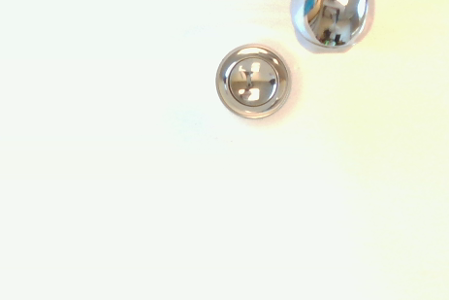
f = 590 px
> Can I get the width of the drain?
about 4.9 cm
